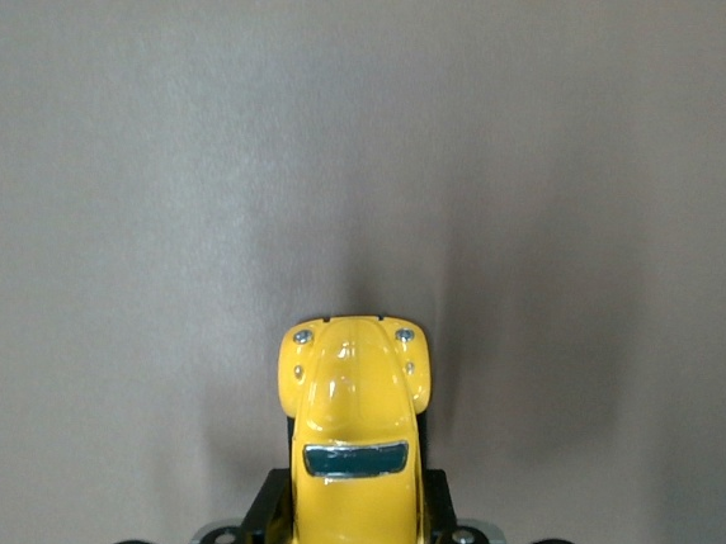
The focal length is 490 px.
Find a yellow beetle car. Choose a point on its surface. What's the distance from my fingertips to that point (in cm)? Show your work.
Where the fingertips would meet: at (356, 495), depth ≈ 16.4 cm
Yellow beetle car: at (353, 373), depth ≈ 13.9 cm
Forward = object depth - fingertip depth = 13.9 - 16.4 = -2.5 cm
Right of the fingertips ≈ 0.1 cm
Down from the fingertips ≈ -4.4 cm
Distance = √(forward² + right² + down²) = √((-2.5)² + 0.1² + (-4.4)²) = 5.1 cm
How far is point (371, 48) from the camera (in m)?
0.157
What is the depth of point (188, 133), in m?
0.156
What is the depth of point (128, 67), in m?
0.153
